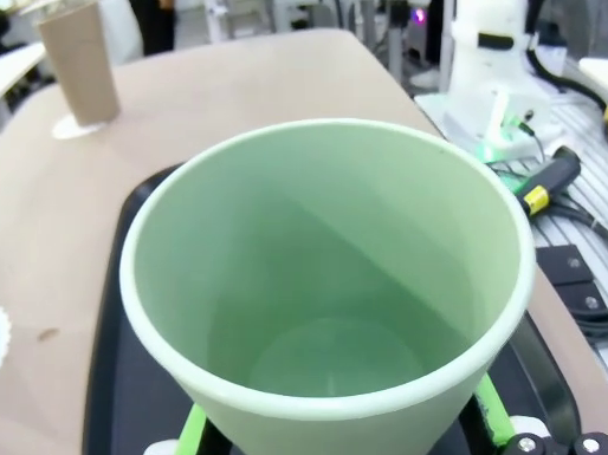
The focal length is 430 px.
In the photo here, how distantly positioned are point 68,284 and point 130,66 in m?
0.512

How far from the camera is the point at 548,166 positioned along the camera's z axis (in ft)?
1.724

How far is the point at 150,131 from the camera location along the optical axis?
474 mm

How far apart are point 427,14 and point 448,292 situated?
2.647 metres

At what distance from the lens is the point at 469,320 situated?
0.355 ft

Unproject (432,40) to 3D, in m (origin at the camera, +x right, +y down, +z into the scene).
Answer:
(0.763, -1.134, 2.361)

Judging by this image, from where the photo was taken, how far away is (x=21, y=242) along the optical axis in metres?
0.346

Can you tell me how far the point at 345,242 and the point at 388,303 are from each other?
0.091 feet

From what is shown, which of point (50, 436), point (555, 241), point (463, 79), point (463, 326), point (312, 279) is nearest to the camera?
point (463, 326)

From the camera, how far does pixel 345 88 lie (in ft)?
1.657

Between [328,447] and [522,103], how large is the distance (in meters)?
0.668

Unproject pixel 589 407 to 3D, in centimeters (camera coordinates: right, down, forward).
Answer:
(16.2, 10.1, 19.1)

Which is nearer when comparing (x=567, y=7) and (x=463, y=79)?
(x=463, y=79)

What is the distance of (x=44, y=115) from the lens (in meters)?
0.576

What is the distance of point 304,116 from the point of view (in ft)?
1.497

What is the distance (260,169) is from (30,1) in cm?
444.9

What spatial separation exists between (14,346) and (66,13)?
362 millimetres

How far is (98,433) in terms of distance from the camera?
20.0cm

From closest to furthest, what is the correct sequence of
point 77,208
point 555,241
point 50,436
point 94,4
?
1. point 50,436
2. point 77,208
3. point 94,4
4. point 555,241

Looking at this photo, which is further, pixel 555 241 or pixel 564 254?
pixel 555 241

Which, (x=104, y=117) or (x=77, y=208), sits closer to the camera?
(x=77, y=208)

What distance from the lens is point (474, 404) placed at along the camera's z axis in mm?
104

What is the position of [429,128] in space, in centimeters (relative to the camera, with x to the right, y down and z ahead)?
(12.7, -10.1, 41.6)
